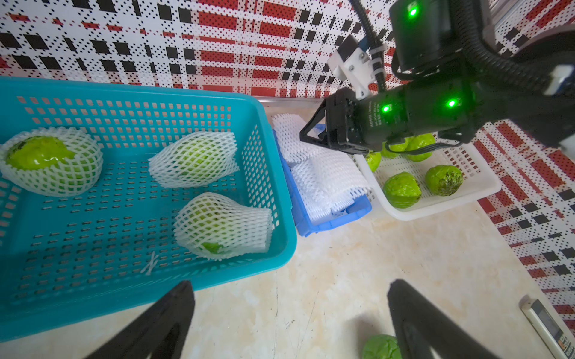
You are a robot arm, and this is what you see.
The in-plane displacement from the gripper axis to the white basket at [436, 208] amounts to 24.4 centimeters right and 10.9 centimeters down.
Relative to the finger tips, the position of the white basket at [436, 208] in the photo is higher.
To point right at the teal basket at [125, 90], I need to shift 22.4 centimeters left and 6.3 centimeters up.
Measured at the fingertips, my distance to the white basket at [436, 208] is 34.5 centimeters.
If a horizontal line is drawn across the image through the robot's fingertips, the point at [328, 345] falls below it.
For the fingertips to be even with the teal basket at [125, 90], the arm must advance 23.1 centimeters.
